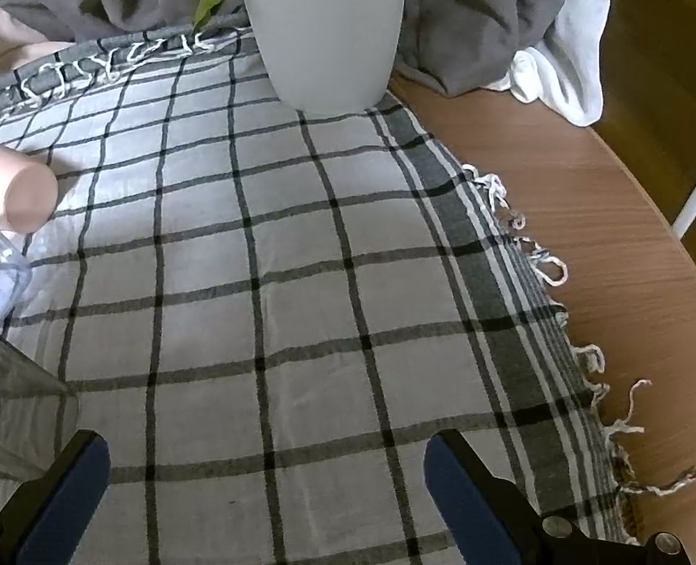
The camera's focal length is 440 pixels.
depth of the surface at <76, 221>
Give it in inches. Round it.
11
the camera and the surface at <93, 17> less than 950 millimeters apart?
Yes.
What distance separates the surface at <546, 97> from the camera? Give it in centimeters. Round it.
41
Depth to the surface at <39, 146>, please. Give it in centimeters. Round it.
36
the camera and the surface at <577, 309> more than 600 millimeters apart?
No.
